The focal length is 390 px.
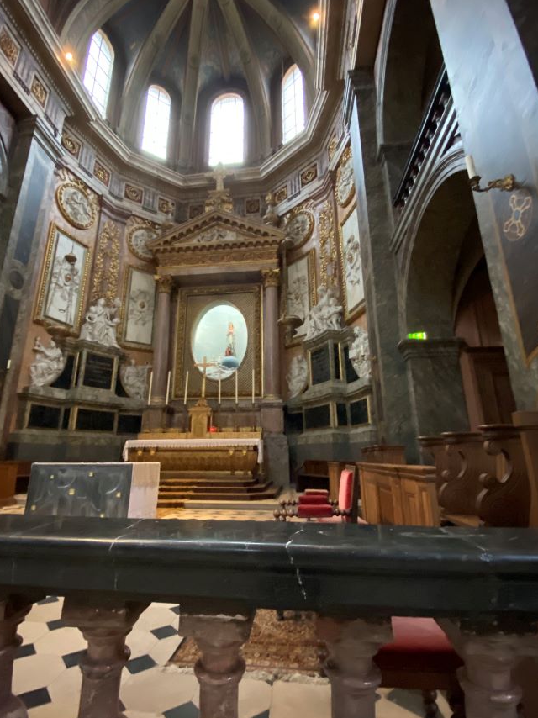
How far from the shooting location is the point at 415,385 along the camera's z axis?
619 cm

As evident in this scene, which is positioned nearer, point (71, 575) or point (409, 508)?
point (71, 575)

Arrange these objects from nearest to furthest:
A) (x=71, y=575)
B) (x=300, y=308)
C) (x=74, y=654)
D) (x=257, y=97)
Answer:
(x=71, y=575)
(x=74, y=654)
(x=300, y=308)
(x=257, y=97)

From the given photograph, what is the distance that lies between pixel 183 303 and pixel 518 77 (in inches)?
386

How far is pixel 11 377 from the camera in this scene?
817cm

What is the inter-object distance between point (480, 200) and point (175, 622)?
14.6 feet

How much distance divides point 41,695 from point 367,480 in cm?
423

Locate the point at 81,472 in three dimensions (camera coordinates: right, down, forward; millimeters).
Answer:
(-1498, 911, 3009)

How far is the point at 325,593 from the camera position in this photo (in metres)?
0.74

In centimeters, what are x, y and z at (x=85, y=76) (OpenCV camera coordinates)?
(-585, -895, 1214)

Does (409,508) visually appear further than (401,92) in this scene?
No

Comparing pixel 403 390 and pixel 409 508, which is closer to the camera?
pixel 409 508

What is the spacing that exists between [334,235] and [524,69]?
7545 millimetres

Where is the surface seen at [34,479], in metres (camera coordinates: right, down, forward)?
(-1.83, 0.94, 2.90)

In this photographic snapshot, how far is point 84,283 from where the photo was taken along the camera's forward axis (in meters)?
10.5

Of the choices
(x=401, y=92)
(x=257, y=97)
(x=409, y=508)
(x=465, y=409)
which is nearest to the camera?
(x=409, y=508)

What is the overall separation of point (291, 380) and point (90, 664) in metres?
10.1

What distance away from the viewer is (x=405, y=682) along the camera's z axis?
4.68 ft

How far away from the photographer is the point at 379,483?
4770 millimetres

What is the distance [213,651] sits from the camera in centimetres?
76

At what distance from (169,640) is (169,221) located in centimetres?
1242

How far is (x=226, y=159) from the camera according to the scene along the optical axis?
47.7 feet

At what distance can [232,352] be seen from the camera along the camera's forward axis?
35.6 feet
